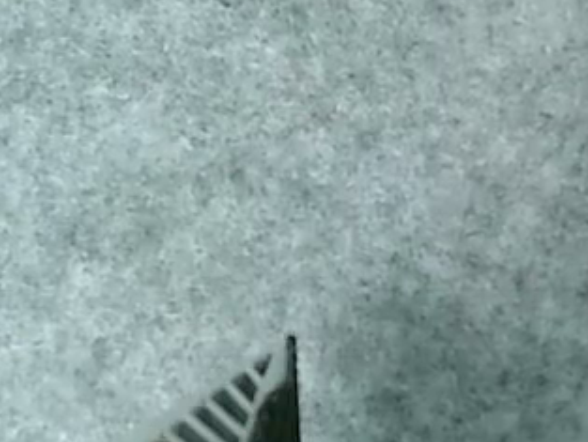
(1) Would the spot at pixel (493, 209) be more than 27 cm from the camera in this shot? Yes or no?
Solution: No.
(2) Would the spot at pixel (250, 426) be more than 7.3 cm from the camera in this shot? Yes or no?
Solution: Yes.
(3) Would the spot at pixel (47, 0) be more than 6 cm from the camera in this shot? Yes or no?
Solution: Yes.
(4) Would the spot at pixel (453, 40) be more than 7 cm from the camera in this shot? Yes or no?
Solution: Yes.
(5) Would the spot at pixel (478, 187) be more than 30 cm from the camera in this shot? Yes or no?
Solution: No.
